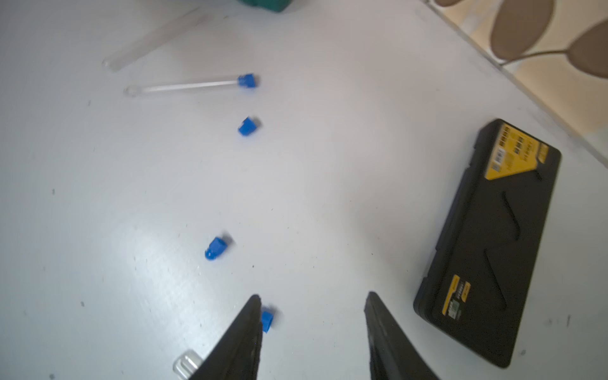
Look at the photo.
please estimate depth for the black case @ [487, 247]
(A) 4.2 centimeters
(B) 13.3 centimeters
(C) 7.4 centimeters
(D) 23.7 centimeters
D

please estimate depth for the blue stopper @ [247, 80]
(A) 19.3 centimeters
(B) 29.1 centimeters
B

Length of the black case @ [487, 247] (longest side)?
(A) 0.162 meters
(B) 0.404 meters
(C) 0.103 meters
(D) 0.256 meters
D

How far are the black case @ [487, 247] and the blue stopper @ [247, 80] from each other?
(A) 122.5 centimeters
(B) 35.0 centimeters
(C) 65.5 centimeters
B

